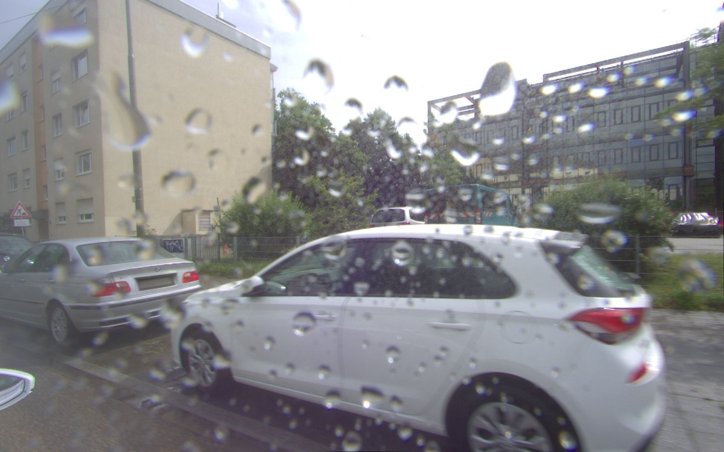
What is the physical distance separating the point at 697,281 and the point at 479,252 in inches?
226

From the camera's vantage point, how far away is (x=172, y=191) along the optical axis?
23887 mm

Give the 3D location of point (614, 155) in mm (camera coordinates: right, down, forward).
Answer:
(25262, -7511, 37173)

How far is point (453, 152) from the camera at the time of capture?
10980 millimetres

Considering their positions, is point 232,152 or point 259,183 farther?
point 259,183

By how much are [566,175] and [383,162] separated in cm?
1976

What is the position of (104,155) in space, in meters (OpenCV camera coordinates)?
(-14.47, -4.18, 20.75)

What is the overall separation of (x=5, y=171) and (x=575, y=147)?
5347cm

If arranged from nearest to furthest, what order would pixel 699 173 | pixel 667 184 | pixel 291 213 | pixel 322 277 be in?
pixel 322 277, pixel 291 213, pixel 667 184, pixel 699 173

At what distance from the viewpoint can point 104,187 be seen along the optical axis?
68.5 ft

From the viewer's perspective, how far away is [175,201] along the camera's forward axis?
2407cm

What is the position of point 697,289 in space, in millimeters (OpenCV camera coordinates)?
(5233, 856, 5776)

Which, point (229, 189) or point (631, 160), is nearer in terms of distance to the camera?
point (229, 189)

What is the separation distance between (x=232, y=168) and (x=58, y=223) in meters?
11.8

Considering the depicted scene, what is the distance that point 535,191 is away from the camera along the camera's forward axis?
41624 millimetres

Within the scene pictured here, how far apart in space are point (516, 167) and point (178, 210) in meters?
35.6

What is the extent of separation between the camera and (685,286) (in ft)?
21.9

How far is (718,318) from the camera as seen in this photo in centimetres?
533

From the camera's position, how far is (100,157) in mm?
21054

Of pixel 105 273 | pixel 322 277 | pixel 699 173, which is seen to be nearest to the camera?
pixel 322 277

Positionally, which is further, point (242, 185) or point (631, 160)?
point (631, 160)

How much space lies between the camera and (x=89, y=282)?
184 inches

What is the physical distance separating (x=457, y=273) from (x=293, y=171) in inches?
1126
